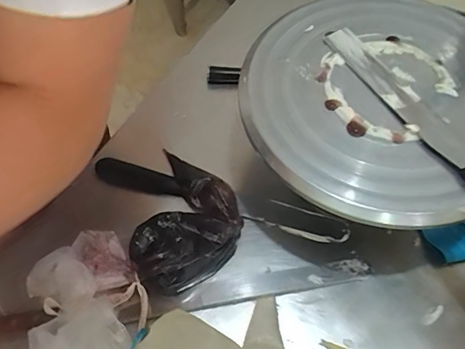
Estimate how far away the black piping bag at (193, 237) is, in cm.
49.4
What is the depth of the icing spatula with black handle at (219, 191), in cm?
53.2
